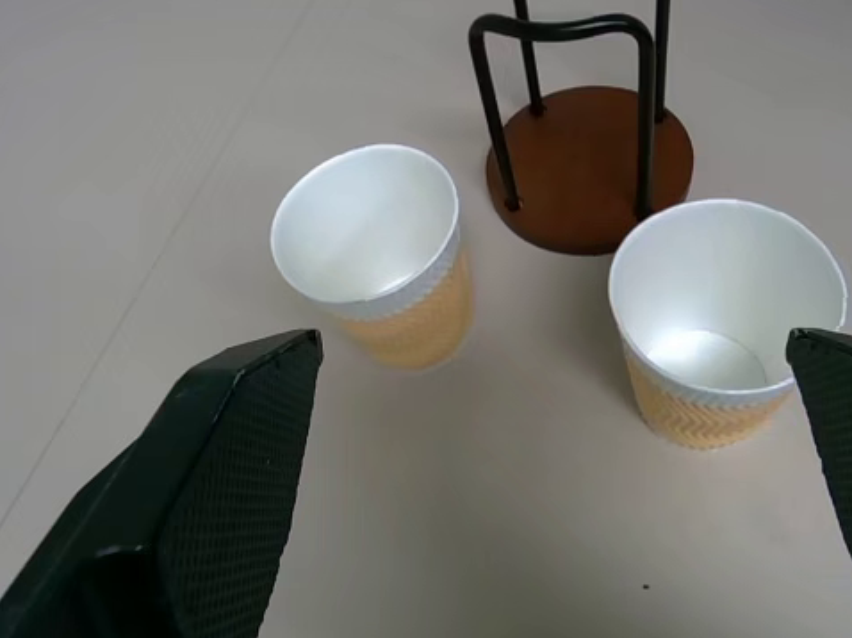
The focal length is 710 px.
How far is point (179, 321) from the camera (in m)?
0.37
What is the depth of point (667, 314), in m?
0.28
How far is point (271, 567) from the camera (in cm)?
8.2
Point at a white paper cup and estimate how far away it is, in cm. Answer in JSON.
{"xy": [366, 230], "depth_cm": 29.8}
